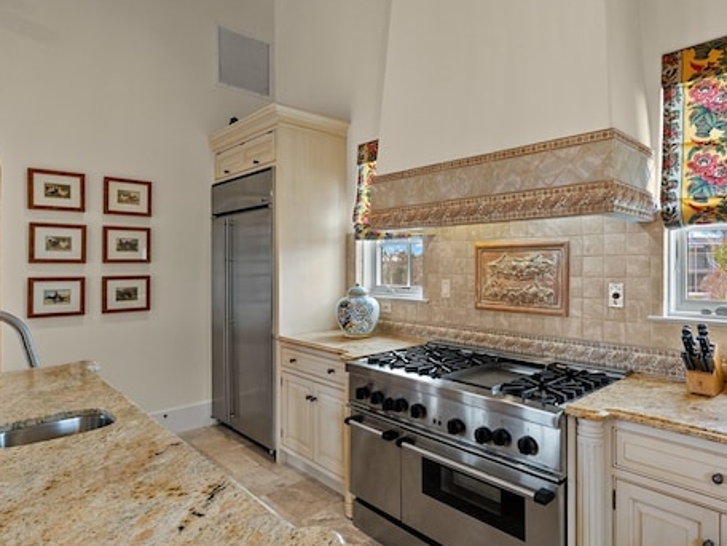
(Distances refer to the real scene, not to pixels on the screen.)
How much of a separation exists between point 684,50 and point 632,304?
46.1 inches

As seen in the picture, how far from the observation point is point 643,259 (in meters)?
2.15

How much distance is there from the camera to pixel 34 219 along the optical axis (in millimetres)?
3519

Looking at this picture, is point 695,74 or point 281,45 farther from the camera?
point 281,45

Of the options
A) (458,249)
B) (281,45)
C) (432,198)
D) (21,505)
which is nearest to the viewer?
(21,505)

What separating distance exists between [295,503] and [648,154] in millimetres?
2712

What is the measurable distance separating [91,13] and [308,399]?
3259mm

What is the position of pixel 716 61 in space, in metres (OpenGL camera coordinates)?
(1.53, 0.91, -1.94)

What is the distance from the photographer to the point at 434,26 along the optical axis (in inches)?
98.5

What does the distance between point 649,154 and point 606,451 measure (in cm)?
132

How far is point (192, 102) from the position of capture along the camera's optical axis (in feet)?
13.7

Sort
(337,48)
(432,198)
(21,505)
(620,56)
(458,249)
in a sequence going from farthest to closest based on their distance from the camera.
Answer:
(337,48), (458,249), (432,198), (620,56), (21,505)

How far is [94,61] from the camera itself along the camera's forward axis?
3743mm

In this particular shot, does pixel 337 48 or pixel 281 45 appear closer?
pixel 337 48

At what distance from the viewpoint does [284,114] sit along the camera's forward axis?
3378 millimetres

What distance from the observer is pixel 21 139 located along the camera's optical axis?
348cm

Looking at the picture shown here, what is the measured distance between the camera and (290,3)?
442 cm

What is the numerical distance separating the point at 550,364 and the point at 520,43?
5.08ft

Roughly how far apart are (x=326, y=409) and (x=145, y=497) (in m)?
2.01

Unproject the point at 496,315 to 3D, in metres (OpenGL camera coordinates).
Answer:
(0.79, -0.25, -2.77)

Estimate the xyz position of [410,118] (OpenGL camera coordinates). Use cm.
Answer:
(27, 86, -266)

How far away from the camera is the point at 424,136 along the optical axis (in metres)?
2.57

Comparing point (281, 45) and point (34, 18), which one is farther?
point (281, 45)
